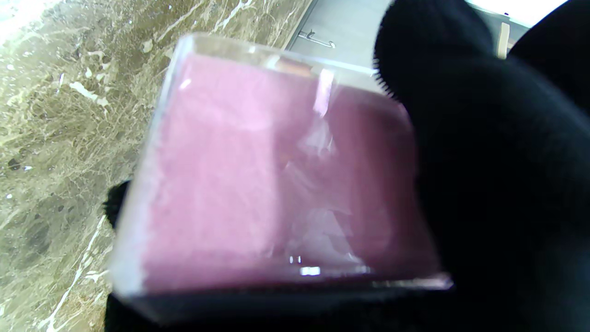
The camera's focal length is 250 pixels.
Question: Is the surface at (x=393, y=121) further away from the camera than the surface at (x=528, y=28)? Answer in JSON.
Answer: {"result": false}

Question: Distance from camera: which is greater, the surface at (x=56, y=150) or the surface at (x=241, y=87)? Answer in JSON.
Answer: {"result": "surface at (x=56, y=150)"}

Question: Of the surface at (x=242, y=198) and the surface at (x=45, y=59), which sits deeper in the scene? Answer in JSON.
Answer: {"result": "surface at (x=45, y=59)"}

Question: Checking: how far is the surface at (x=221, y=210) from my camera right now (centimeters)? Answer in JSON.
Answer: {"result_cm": 5.9}

